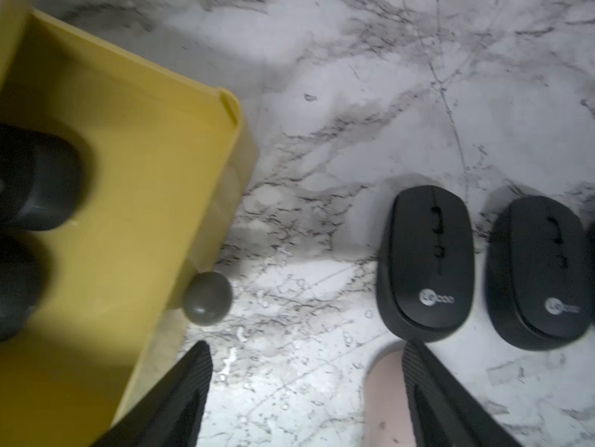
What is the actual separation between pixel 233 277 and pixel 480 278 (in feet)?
0.593

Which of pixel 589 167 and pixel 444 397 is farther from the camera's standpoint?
pixel 589 167

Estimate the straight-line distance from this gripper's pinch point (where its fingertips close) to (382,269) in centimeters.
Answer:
8.9

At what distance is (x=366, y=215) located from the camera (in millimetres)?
183

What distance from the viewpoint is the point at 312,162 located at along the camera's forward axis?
0.183 m

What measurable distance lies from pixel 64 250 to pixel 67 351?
63 mm

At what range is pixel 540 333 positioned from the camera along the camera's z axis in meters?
0.155

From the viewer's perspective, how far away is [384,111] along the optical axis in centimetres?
18.6

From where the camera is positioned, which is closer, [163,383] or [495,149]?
[163,383]

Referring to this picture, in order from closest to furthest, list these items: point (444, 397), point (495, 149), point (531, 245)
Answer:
point (444, 397), point (531, 245), point (495, 149)

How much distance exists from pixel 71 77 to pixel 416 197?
0.254 metres

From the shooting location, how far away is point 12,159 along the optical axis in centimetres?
14.5

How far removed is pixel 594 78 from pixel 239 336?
0.333 m

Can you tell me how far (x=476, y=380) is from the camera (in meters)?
0.181

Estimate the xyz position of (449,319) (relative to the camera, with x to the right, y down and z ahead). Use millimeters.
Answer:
(94, 55, 155)

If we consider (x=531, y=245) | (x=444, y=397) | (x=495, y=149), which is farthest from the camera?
(x=495, y=149)

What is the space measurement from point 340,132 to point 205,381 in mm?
162

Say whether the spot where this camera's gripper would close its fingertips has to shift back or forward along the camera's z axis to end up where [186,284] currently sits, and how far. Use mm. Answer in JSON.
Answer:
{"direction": "forward", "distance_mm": 39}

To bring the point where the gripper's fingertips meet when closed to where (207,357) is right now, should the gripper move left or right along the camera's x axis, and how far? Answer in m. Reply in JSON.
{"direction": "left", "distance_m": 0.035}

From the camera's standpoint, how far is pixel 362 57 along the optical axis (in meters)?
0.187

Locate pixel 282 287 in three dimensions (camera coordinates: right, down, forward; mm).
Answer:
(-11, 42, 179)

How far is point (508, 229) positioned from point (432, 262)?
0.207 ft

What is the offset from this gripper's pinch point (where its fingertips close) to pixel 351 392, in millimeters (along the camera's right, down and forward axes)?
(36, 63, 82)

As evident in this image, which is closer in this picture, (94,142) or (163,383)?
(163,383)

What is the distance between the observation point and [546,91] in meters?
0.190

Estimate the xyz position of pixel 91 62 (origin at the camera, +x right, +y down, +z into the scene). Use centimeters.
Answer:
(-13.1, -9.6, 15.9)

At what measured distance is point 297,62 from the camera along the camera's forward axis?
0.186 m
